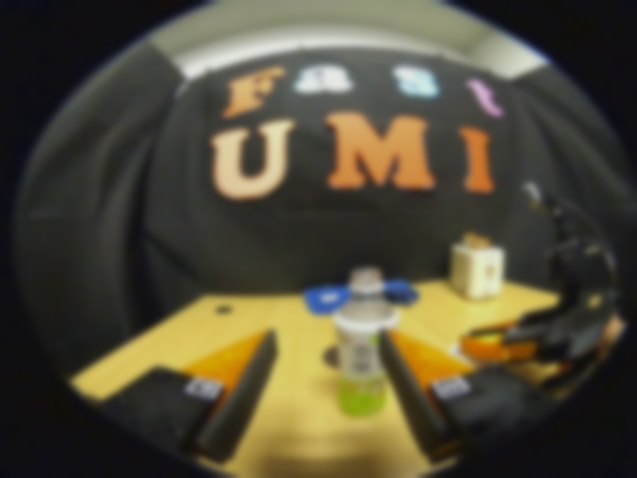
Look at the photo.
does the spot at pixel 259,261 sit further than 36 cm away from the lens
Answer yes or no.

yes

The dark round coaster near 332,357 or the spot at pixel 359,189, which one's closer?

the dark round coaster near 332,357

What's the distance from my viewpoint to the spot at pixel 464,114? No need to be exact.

63 cm

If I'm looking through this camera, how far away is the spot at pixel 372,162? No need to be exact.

66 cm

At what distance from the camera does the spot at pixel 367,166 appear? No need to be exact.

66 cm

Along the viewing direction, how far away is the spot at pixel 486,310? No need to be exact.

41 cm

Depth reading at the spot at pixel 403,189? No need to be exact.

67 cm

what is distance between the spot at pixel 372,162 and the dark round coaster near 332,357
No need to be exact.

65 cm

